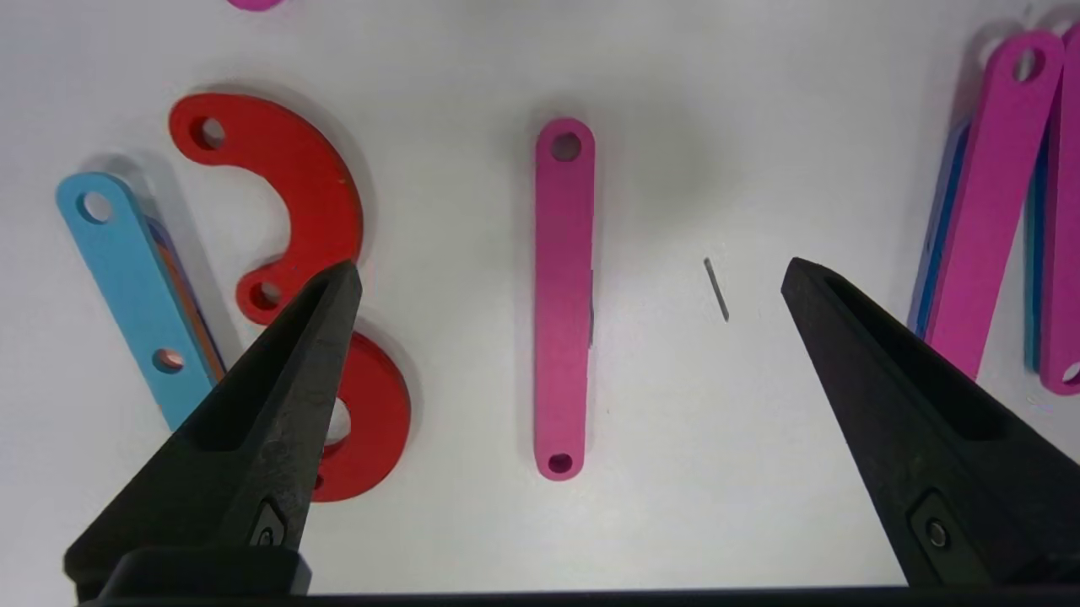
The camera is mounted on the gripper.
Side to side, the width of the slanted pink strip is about 19 millimetres.
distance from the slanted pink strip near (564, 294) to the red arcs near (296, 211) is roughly 85 millimetres
